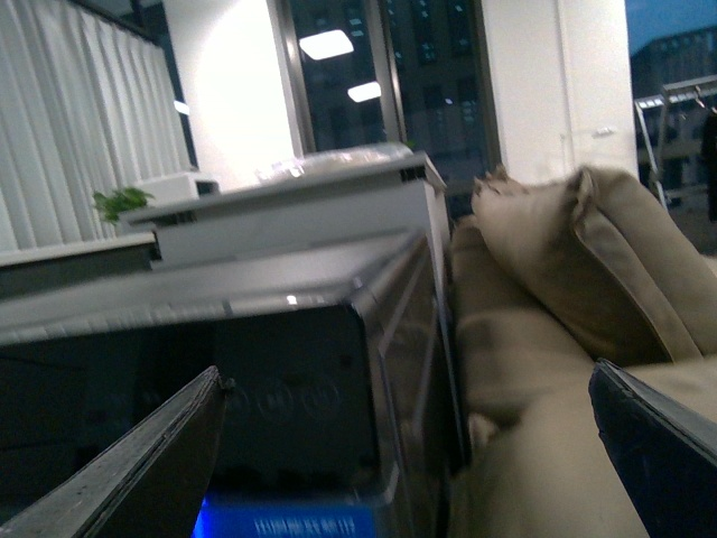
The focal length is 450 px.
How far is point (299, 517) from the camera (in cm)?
24.0
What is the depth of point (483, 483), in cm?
37.5
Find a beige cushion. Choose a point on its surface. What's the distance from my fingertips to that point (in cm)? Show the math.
Where the fingertips would meet: pixel (394, 374), depth ≈ 10.0 cm
Beige cushion: pixel (582, 258), depth ≈ 49.2 cm
Ahead = object depth - fingertip depth = 49.2 - 10.0 = 39.2 cm
Right of the fingertips ≈ 24.0 cm
Down from the fingertips ≈ -4.0 cm
Distance = sqrt(ahead^2 + right^2 + down^2) = sqrt(39.2^2 + 24.0^2 + (-4.0)^2) = 46.1 cm
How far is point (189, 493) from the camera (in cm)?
8.3
